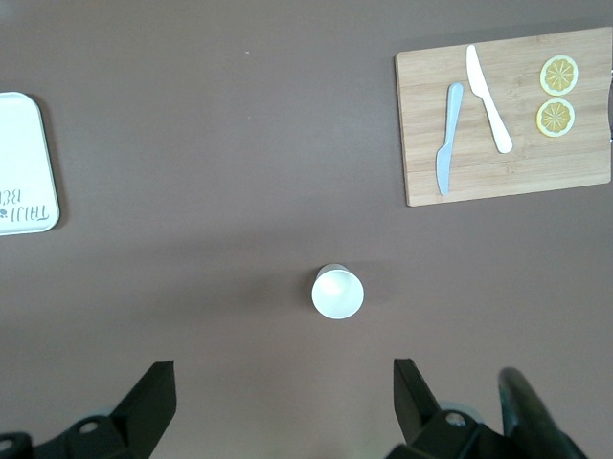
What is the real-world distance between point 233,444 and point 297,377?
179 mm

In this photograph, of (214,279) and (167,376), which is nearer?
(167,376)

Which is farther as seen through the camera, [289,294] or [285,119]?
[289,294]

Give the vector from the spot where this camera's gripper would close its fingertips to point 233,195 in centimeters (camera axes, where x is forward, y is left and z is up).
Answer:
(44.5, 11.3, 11.8)

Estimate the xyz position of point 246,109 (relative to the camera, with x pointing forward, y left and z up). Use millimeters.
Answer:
(588, 99, 194)

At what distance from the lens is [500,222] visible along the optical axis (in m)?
0.616

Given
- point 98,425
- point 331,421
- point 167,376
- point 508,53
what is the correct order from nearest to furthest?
point 98,425 < point 167,376 < point 508,53 < point 331,421

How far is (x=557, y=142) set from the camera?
0.591 metres

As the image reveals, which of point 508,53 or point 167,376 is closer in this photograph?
point 167,376

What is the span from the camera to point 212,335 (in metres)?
0.644

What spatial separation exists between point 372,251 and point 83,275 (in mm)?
492

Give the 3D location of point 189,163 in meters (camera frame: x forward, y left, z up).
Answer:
(0.600, 0.194, 0.109)

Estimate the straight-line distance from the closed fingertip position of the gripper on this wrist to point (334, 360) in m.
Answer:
0.520

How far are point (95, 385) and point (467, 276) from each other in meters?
0.684

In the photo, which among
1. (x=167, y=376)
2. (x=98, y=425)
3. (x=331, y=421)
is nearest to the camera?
(x=98, y=425)

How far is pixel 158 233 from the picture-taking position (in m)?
0.617

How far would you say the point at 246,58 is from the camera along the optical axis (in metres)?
0.577

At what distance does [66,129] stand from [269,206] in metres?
0.348

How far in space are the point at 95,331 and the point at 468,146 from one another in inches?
27.70

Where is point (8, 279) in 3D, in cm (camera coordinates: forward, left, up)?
(62.8, 51.4, -8.3)

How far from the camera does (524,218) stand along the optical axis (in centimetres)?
61.5

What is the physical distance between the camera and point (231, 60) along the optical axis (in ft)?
1.893

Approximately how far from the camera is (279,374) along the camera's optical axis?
656 mm

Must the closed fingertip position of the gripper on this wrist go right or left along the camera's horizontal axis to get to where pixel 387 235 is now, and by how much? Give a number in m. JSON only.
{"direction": "right", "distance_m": 0.142}

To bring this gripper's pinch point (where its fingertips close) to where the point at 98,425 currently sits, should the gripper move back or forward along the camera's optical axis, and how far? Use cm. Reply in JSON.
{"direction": "back", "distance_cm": 5.9}

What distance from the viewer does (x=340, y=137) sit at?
595mm

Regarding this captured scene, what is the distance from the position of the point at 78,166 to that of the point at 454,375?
2.409ft
